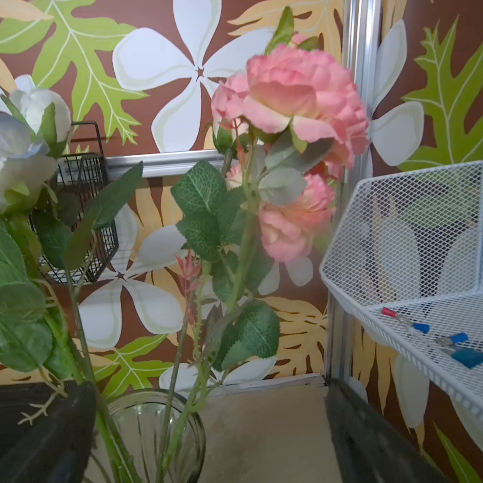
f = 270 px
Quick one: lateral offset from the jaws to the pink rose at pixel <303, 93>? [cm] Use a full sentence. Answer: Taken left-right from the claw, the pink rose at pixel <303, 93> is located 4.1 centimetres to the right.
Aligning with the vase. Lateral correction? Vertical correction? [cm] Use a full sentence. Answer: To face the vase head-on, the hand should translate 5.7 centimetres to the left and 11.4 centimetres down.
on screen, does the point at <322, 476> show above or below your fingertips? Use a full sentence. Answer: In the photo, the point at <322, 476> is below the fingertips.
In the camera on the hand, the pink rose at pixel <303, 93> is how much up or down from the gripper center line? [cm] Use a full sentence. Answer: In the end effector frame, the vertical misalignment between the approach axis and the pink rose at pixel <303, 93> is 8.9 centimetres up.
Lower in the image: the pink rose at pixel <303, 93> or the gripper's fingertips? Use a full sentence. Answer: The gripper's fingertips are lower in the image.
